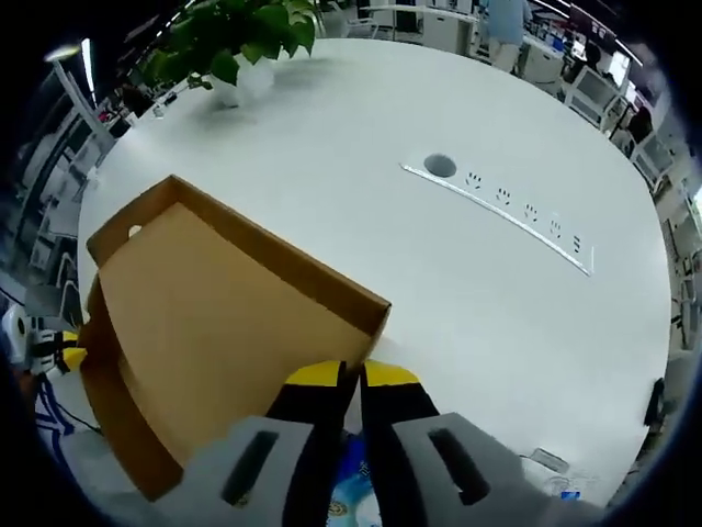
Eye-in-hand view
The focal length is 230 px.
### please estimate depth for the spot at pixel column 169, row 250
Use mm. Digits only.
189

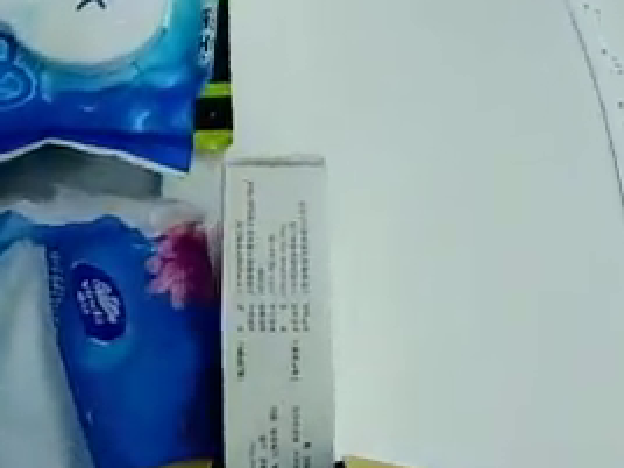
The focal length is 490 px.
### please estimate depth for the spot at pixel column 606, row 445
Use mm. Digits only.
227

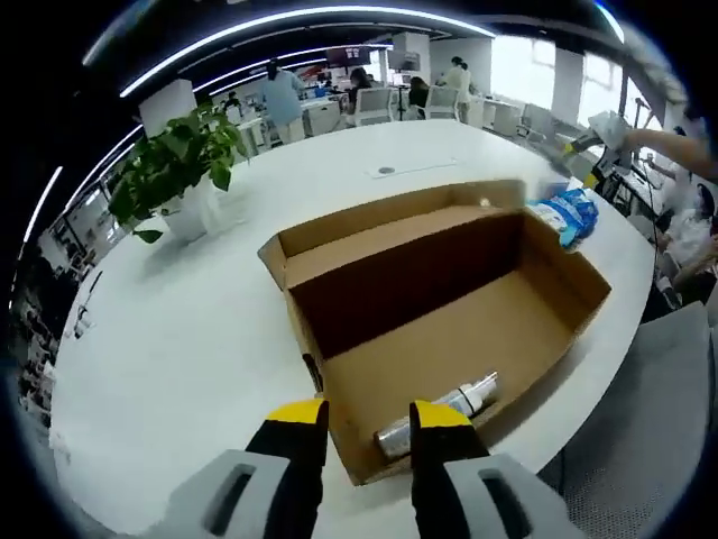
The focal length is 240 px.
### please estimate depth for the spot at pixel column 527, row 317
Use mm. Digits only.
241

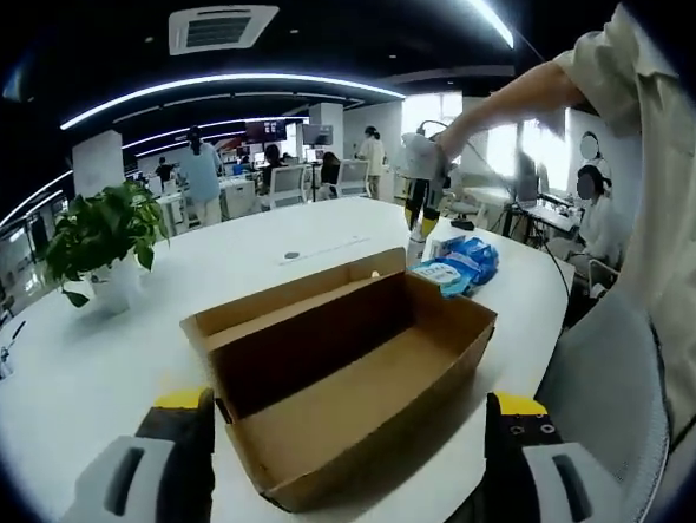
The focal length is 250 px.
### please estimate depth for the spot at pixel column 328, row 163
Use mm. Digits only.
3170

